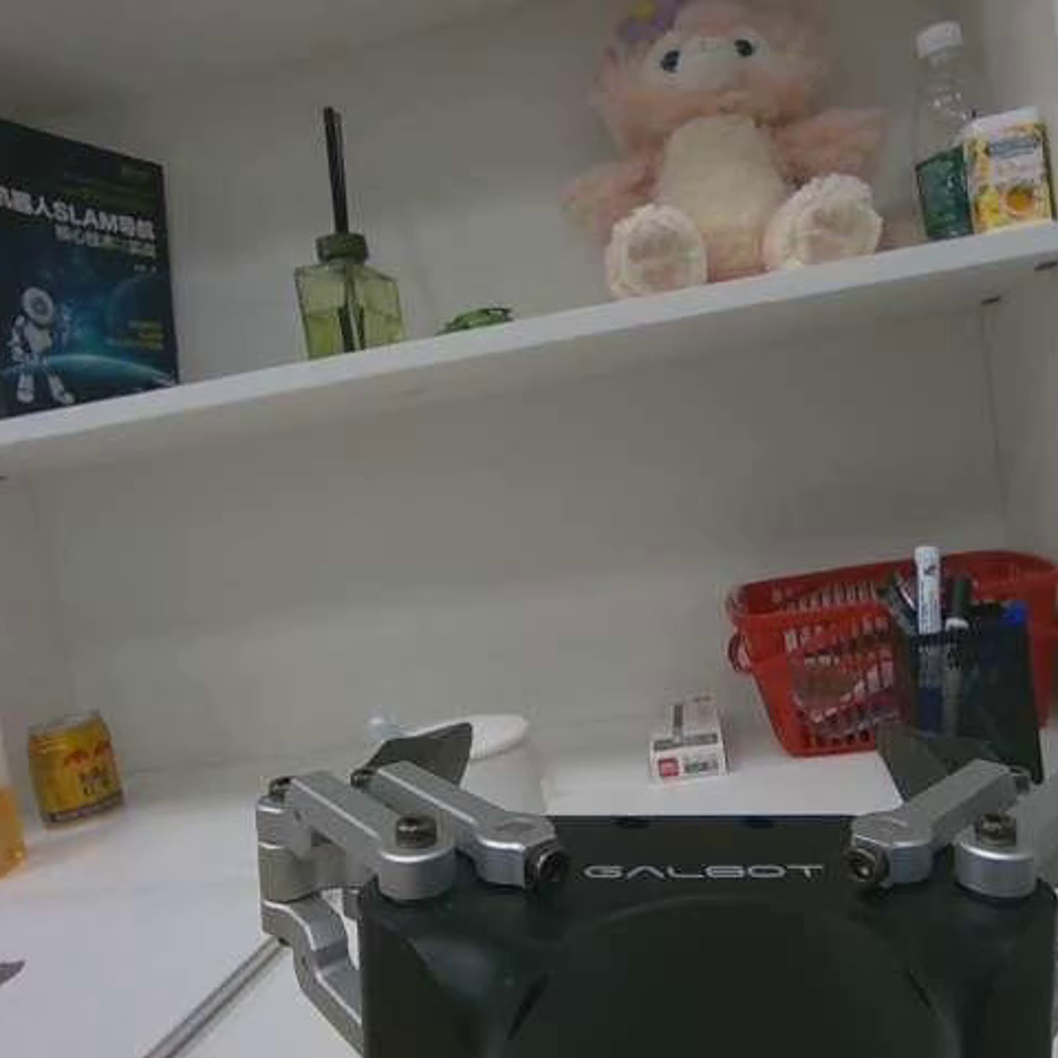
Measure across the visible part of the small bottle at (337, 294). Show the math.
Actual size ~ 7.7 cm
Endpoints: (301, 300), (395, 285)
Size in the image = sqrt((395 - 301)**2 + (300 - 285)**2) = 95 px
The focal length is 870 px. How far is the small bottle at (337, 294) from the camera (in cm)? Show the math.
Depth = focal length * actual size / size in the image = 870 * 7.7 / 95 = 70.5 cm
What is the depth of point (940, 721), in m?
0.54
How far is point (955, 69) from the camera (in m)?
0.64
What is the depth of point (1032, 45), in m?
0.56
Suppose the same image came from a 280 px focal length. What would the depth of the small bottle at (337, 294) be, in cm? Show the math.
Depth = focal length * actual size / size in the image = 280 * 7.7 / 95 = 22.7 cm
